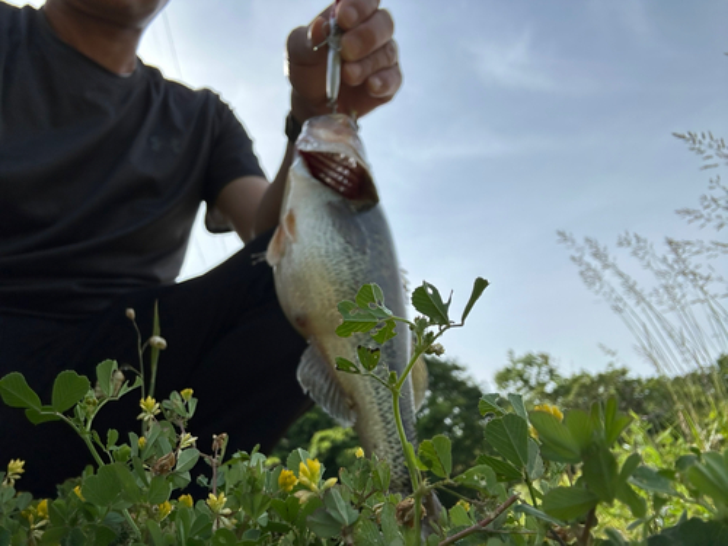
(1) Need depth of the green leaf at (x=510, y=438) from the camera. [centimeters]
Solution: 21.6 cm
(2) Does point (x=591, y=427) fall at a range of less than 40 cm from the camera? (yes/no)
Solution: yes
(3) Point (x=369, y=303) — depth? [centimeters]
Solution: 22.8 cm
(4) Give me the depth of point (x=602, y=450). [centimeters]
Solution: 20.4 cm
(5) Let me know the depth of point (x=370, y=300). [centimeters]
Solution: 22.7 cm
